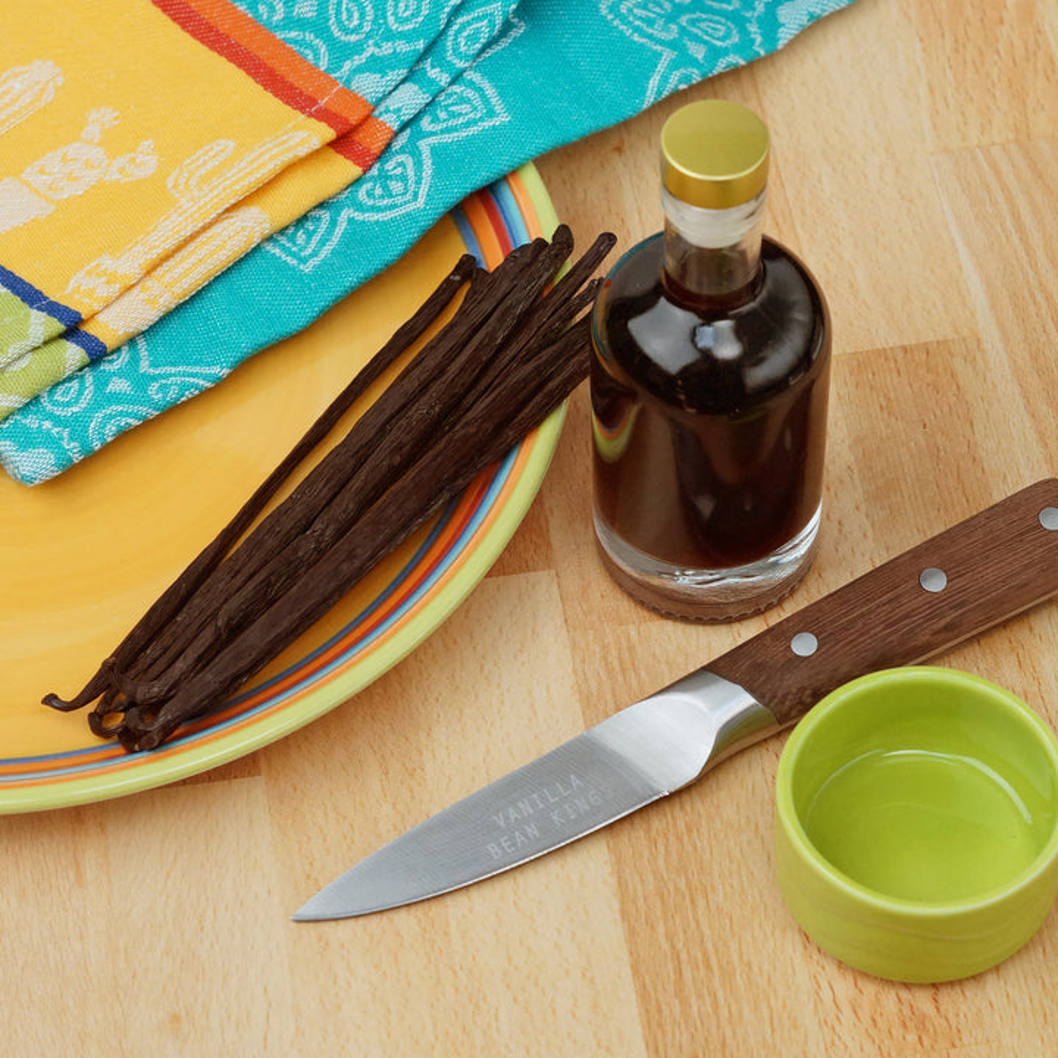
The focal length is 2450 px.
true length of the glass bottle: 5 inches.
width (the gold bottle cap): 1 inch.
the glass bottle width, estimated: 2 inches.
camera-to-glass bottle base distance: 25 inches.
